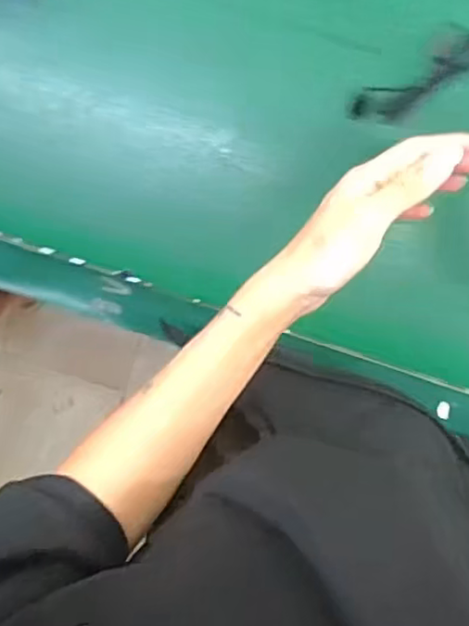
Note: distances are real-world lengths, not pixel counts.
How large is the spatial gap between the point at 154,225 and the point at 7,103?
18.0cm

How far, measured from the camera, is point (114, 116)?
1.945ft

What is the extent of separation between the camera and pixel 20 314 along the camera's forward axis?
144.8 cm

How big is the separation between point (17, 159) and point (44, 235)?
0.078 meters

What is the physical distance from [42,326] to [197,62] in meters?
1.022

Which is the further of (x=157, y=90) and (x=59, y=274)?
(x=59, y=274)

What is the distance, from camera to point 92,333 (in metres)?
1.511

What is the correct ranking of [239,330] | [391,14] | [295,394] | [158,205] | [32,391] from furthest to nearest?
[32,391] → [158,205] → [391,14] → [295,394] → [239,330]

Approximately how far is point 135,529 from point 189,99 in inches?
15.05

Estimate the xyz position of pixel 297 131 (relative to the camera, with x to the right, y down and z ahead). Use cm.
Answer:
(6.0, -17.6, 58.7)

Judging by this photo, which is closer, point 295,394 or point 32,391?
point 295,394

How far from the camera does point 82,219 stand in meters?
0.628

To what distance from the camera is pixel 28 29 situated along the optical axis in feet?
1.901

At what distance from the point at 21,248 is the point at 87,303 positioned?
3.43 inches

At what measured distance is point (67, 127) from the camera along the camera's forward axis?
23.74 inches

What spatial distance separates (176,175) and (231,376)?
273mm

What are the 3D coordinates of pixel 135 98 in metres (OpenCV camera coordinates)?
(-0.092, -0.203, 0.585)

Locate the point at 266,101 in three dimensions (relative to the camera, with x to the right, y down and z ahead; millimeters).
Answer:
(31, -201, 580)

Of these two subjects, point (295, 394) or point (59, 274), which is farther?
point (59, 274)

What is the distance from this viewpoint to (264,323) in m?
0.380

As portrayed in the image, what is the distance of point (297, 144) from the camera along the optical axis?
59.1cm

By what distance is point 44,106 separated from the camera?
1.973ft

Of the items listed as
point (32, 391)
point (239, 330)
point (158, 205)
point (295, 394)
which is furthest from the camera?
point (32, 391)
